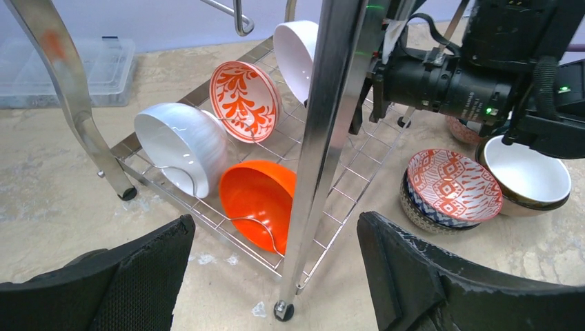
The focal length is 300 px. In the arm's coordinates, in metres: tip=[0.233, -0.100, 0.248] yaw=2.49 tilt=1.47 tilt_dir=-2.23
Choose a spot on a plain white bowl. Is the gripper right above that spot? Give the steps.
Plain white bowl: at (181, 134)
Spot straight below the gripper: (270, 313)
Offset right in the image ≈ -0.101 m
Offset up in the image ≈ 0.139 m
Image right, in the arm's axes = (cos(yaw), sin(yaw)) = (cos(2.49), sin(2.49)) = (-0.795, 0.606)
Image up, in the arm's axes = (-sin(yaw), cos(yaw)) = (-0.606, -0.795)
Move = offset right × image right + offset up × image up = -0.101 × (-0.795, 0.606) + 0.139 × (-0.606, -0.795) = (-0.004, -0.172) m
Goal = tip + move = (0.233, -0.100) + (-0.004, -0.172) = (0.229, -0.272) m
Distance to move = √((-0.004)² + (-0.172)²) = 0.172 m
Lined up (within 0.02 m)? 0.172 ≥ 0.02, so no
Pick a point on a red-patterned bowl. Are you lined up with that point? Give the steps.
Red-patterned bowl: at (452, 182)
Spot straight below the gripper: (270, 313)
Offset right in the image ≈ 0.248 m
Offset up in the image ≈ 0.166 m
Image right, in the arm's axes = (cos(yaw), sin(yaw)) = (cos(2.49), sin(2.49)) = (-0.795, 0.606)
Image up, in the arm's axes = (-sin(yaw), cos(yaw)) = (-0.606, -0.795)
Move = offset right × image right + offset up × image up = 0.248 × (-0.795, 0.606) + 0.166 × (-0.606, -0.795) = (-0.298, 0.018) m
Goal = tip + move = (0.233, -0.100) + (-0.298, 0.018) = (-0.065, -0.082) m
Distance to move = √((-0.298)² + 0.018²) = 0.299 m
Lined up (within 0.02 m)? 0.299 ≥ 0.02, so no
